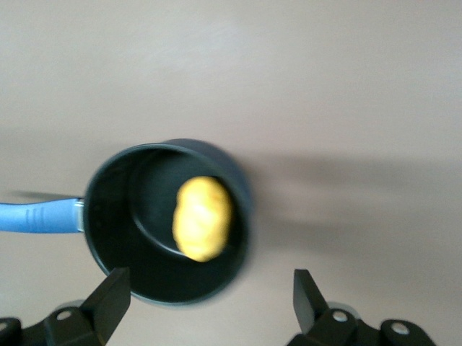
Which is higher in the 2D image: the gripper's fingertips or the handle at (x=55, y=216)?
In the 2D image, the handle at (x=55, y=216) appears higher than the gripper's fingertips.

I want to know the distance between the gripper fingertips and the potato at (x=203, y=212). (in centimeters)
The gap from the gripper tips to the potato at (x=203, y=212) is around 12 centimeters.

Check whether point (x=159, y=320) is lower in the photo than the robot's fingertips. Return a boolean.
True.

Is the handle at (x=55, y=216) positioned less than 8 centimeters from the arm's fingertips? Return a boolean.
False

